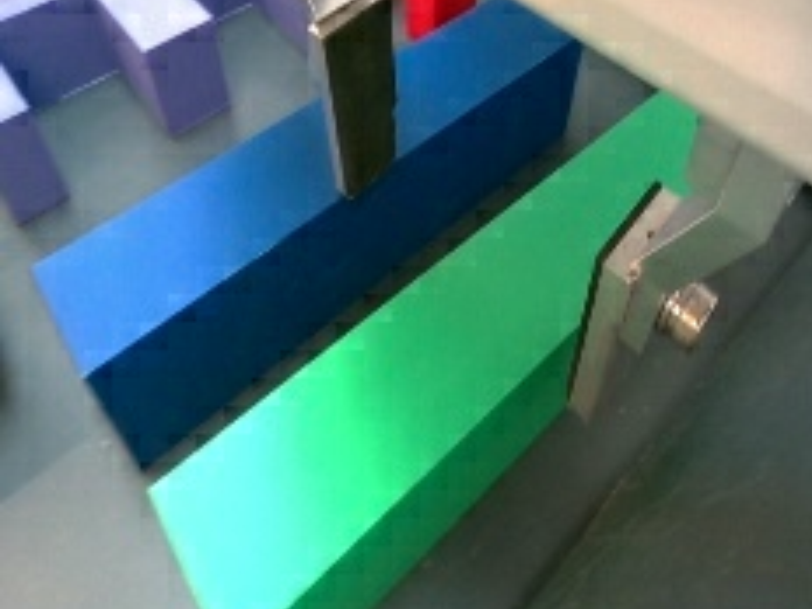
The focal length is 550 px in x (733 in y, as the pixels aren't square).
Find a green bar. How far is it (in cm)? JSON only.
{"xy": [299, 516], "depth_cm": 12.1}
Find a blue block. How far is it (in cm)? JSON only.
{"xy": [176, 306], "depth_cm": 14.6}
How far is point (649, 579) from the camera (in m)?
0.128
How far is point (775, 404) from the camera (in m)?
0.150
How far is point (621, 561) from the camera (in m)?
0.136
